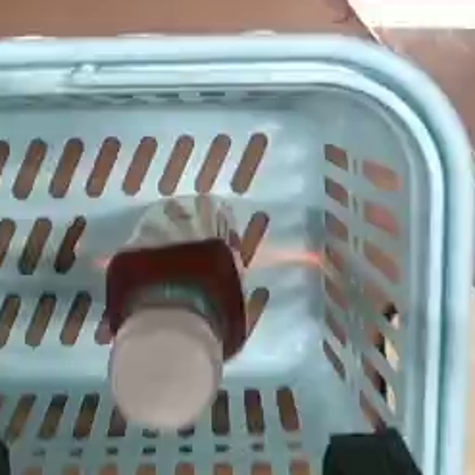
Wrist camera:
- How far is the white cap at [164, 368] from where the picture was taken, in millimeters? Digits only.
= 254
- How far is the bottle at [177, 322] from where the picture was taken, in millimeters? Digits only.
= 264
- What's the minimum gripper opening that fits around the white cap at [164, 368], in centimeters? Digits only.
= 3.8
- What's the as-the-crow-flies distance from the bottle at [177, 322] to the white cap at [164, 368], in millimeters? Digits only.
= 18
